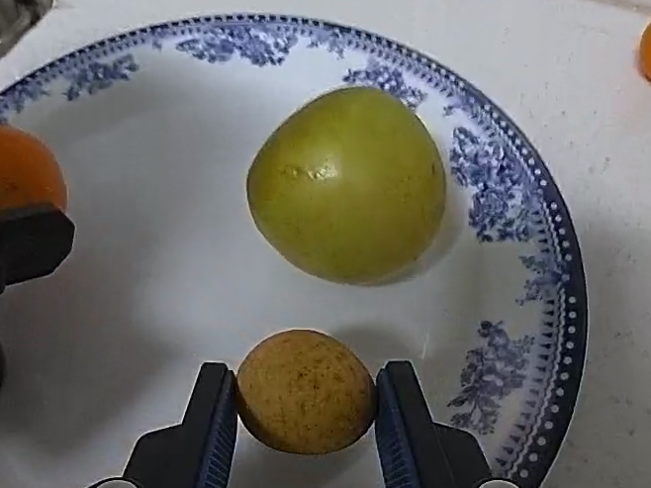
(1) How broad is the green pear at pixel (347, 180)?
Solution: approx. 4.6cm
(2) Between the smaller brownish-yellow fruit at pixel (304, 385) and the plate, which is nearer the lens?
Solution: the smaller brownish-yellow fruit
